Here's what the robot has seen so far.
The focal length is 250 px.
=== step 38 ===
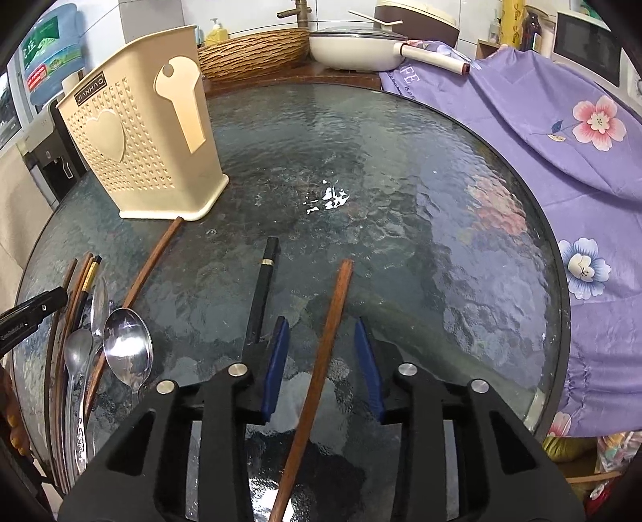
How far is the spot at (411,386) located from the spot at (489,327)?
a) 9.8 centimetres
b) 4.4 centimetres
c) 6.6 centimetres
a
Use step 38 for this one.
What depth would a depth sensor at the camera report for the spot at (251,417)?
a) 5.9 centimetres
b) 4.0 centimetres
a
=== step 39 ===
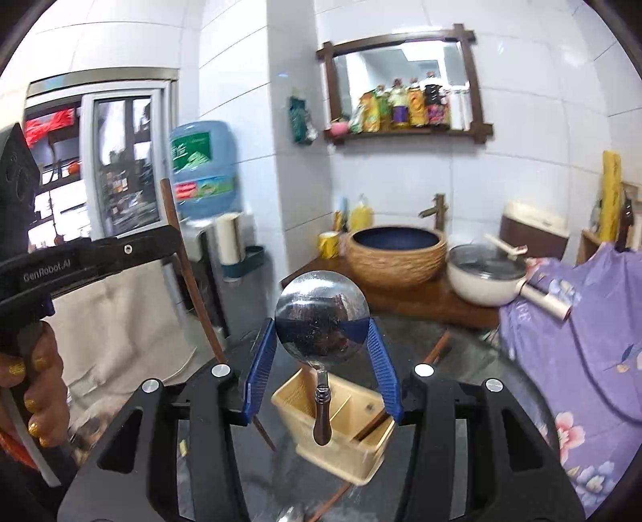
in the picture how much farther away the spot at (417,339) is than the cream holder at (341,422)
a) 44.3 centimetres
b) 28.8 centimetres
b
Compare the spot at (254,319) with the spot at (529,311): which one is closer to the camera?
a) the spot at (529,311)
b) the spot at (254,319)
a
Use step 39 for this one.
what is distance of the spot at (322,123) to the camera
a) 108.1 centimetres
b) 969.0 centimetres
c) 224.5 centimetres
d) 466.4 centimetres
a
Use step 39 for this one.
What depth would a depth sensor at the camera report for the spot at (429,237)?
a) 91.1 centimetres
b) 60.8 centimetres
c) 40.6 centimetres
a
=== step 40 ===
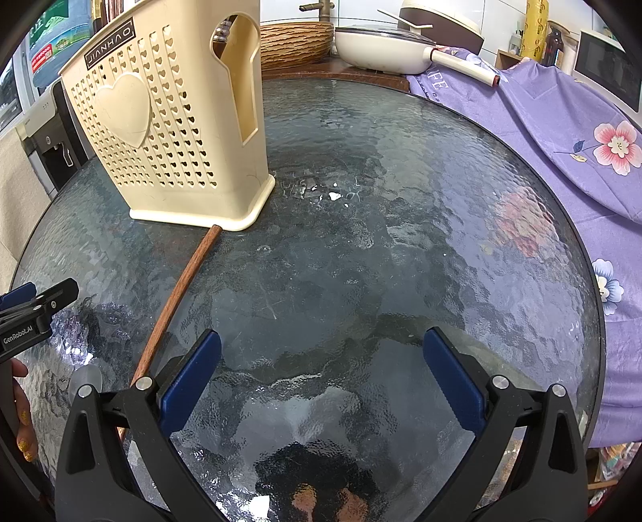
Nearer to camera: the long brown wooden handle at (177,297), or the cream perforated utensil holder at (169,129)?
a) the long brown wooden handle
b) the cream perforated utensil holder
b
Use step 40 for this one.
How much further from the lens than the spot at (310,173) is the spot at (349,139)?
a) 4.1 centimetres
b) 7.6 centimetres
a
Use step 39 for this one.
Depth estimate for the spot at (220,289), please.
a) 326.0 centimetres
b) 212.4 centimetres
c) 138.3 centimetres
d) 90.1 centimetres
d
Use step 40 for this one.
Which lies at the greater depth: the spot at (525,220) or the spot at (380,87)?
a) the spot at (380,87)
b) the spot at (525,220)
a
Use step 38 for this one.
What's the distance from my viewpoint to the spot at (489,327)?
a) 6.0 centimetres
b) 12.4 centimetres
b
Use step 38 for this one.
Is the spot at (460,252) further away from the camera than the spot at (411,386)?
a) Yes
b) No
a
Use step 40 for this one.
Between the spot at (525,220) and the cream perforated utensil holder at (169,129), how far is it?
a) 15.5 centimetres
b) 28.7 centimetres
b
